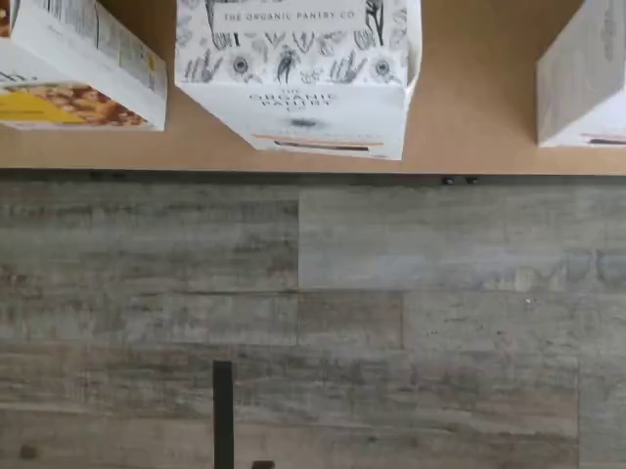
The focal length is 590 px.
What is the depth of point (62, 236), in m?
0.580
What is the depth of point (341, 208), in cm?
54.6
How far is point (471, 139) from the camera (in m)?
0.462
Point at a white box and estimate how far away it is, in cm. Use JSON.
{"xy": [303, 75], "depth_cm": 29.2}
